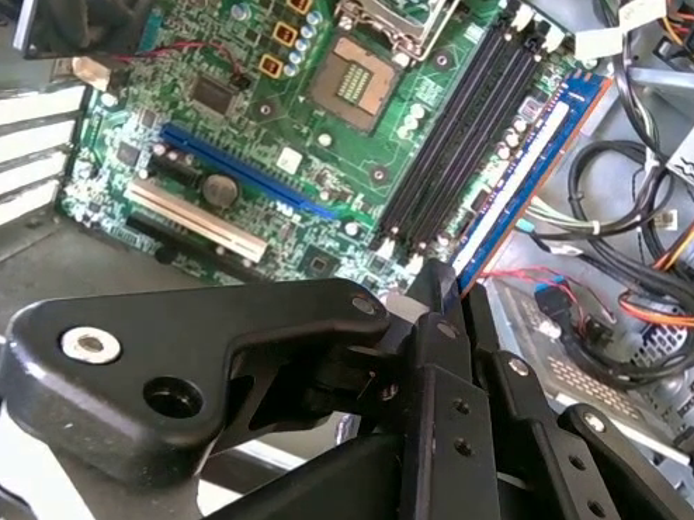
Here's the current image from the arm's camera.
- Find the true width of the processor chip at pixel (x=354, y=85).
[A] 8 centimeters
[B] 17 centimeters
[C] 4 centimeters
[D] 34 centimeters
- [C] 4 centimeters
